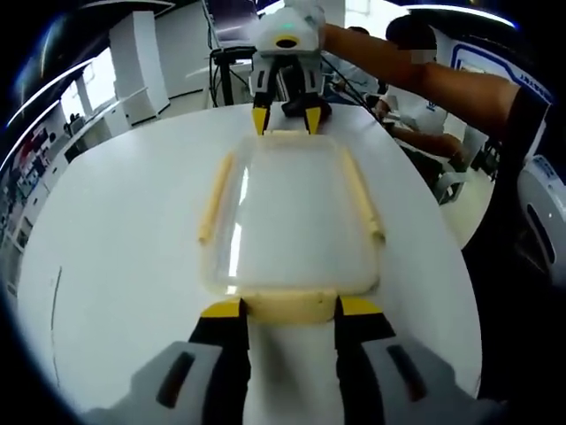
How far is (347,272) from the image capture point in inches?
5.45

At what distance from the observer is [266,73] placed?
0.200 m

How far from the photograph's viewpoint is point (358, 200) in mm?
177

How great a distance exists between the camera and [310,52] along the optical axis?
0.177 meters

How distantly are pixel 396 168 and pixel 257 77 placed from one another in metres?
0.230

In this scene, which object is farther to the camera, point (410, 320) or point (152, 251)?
point (152, 251)

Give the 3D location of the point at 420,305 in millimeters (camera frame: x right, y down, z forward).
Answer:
(114, 80, 115)

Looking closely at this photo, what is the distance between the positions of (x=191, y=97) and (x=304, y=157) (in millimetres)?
4300

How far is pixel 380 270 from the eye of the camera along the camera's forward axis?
0.139 metres

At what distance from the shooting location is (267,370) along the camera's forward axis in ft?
0.303

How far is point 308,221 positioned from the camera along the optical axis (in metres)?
0.170

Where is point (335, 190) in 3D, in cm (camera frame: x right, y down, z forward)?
(5.1, -2.2, 19.5)

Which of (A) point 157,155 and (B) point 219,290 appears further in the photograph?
(A) point 157,155

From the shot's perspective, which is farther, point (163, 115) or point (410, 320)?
point (163, 115)

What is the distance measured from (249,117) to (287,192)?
0.740 feet

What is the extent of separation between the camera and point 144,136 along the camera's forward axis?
1.074 feet

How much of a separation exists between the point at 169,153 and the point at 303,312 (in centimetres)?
30.8
